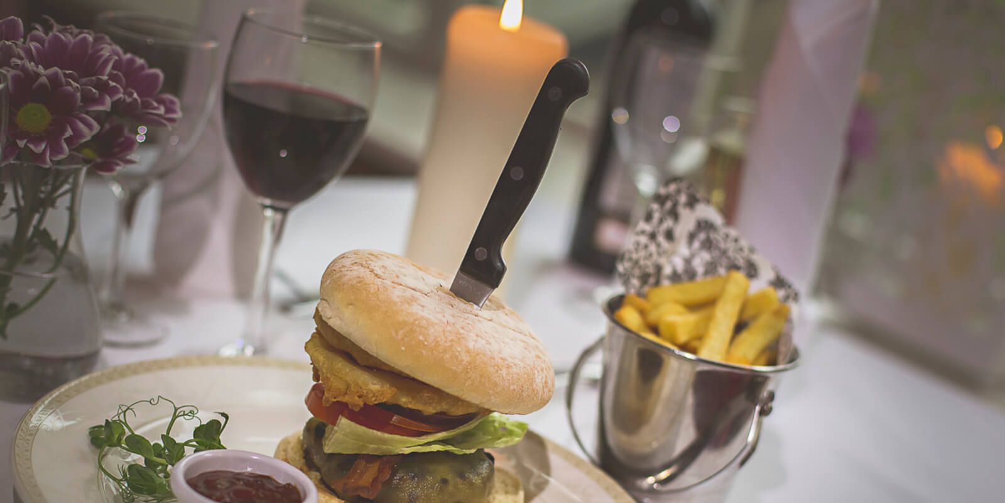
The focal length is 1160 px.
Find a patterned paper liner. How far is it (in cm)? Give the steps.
Position in the image: (693, 249)
Endpoints: (636, 224), (797, 293)
Apparent size = sqrt((797 - 636)^2 + (293 - 224)^2) = 175 px
Actual size ≈ 10.0 cm
Distance = focal length * actual size / apparent size = 1160 * 10.0 / 175 = 66.3 cm
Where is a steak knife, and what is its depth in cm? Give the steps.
Position in the image: (519, 181)
Endpoints: (465, 298), (573, 60)
Apparent size = sqrt((573 - 465)^2 + (298 - 60)^2) = 261 px
Actual size ≈ 11.9 cm
Distance = focal length * actual size / apparent size = 1160 * 11.9 / 261 = 52.9 cm
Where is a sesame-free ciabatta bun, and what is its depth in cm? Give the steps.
Position in the image: (436, 332)
Endpoints: (326, 274), (553, 390)
Apparent size = sqrt((553 - 326)^2 + (390 - 274)^2) = 255 px
Actual size ≈ 11.2 cm
Distance = focal length * actual size / apparent size = 1160 * 11.2 / 255 = 50.9 cm
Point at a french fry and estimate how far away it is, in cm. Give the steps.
Position in the image: (725, 317)
Endpoints: (710, 359), (741, 273)
Apparent size = sqrt((741 - 710)^2 + (359 - 273)^2) = 91 px
Actual size ≈ 4.8 cm
Distance = focal length * actual size / apparent size = 1160 * 4.8 / 91 = 61.2 cm
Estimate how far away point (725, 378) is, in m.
0.591
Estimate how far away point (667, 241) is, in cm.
66.9
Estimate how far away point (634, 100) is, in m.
0.877
